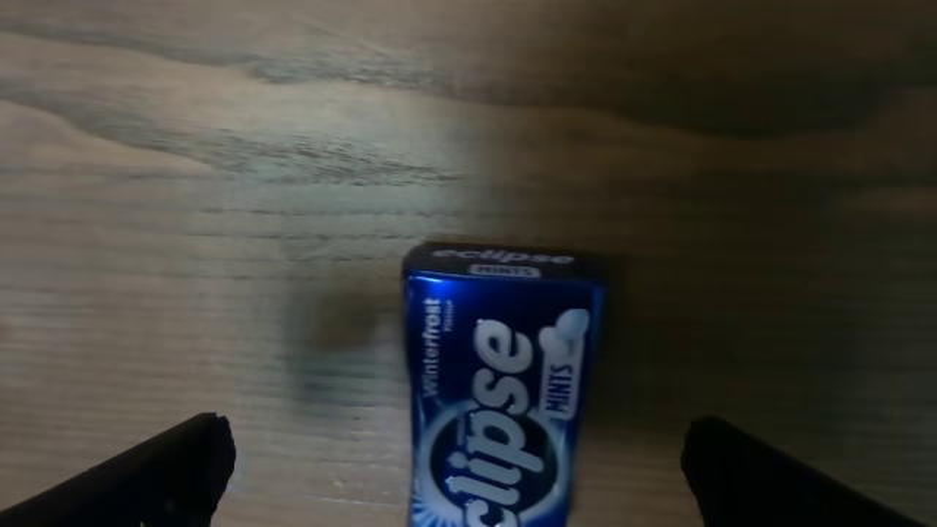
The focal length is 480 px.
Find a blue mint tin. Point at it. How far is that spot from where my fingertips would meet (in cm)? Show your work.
Where the fingertips would meet: pixel (467, 415), depth ≈ 9.9 cm
Blue mint tin: pixel (502, 300), depth ≈ 9.1 cm
Forward = object depth - fingertip depth = 9.1 - 9.9 = -0.8 cm
Right of the fingertips ≈ 0.7 cm
Down from the fingertips ≈ -2.4 cm
Distance = √(forward² + right² + down²) = √((-0.8)² + 0.7² + (-2.4)²) = 2.6 cm
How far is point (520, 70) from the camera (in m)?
0.101
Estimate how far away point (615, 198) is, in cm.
10.7
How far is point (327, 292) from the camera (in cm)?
11.7
